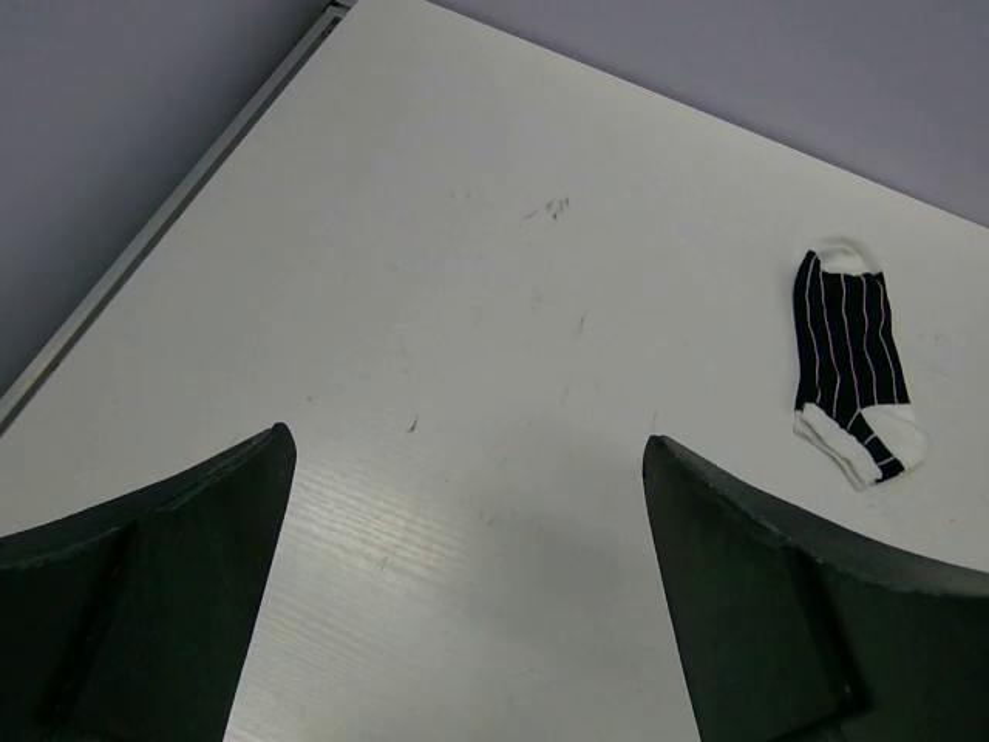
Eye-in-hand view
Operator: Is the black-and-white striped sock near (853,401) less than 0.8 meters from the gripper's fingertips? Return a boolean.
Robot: true
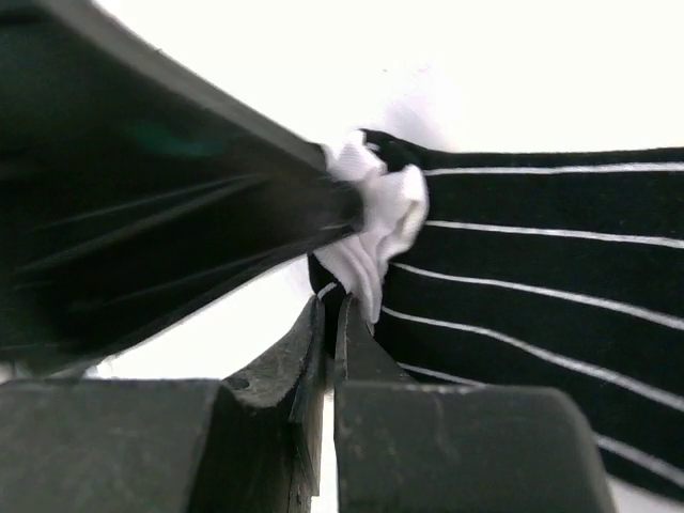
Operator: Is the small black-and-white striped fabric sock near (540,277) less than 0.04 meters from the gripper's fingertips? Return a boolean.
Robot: false
